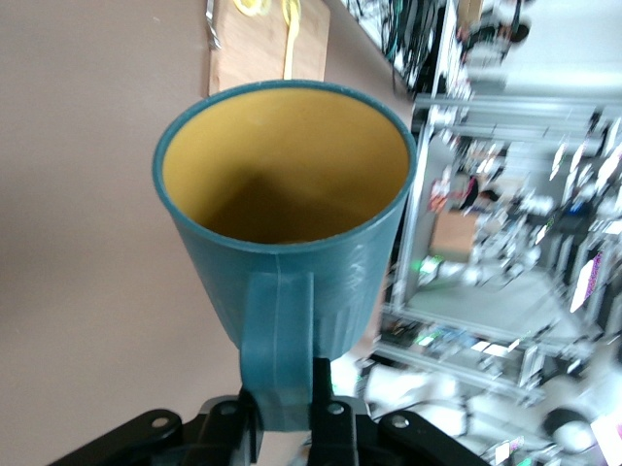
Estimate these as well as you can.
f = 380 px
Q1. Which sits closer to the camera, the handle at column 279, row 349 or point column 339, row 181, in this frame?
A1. The handle at column 279, row 349.

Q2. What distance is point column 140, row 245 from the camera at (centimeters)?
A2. 45.3 centimeters.

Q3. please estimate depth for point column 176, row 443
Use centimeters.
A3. 10.8 centimeters.

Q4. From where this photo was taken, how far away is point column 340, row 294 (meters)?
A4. 0.121 meters.

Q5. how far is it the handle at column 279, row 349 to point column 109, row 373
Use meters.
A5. 0.440 meters.

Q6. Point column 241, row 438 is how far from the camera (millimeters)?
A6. 108 millimeters.

